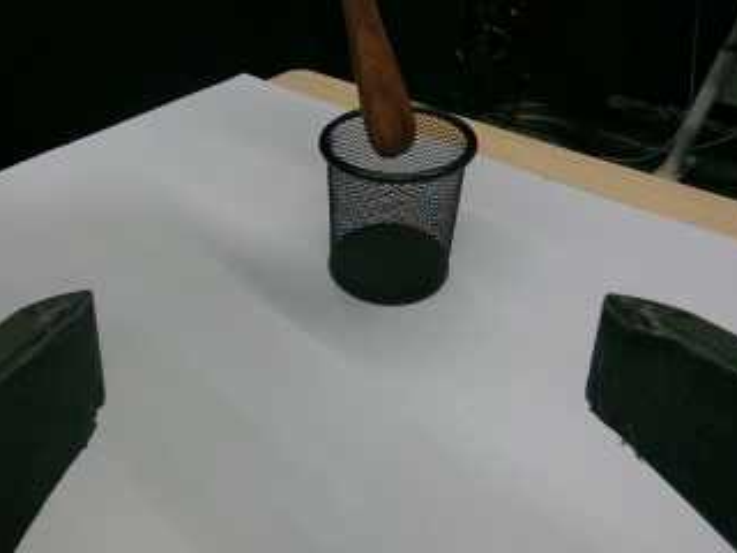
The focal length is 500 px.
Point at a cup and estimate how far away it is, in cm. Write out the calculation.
Location: (392, 192)
Opposite edges: (330, 211), (456, 201)
Size in the image = √((456 - 330)² + (211 - 201)²) = 126 px
Actual size ≈ 7.3 cm
Distance = focal length × actual size / size in the image = 500 × 7.3 / 126 = 29.0 cm
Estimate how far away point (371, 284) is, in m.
0.32
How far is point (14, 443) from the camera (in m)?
0.06
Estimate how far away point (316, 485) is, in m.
0.24
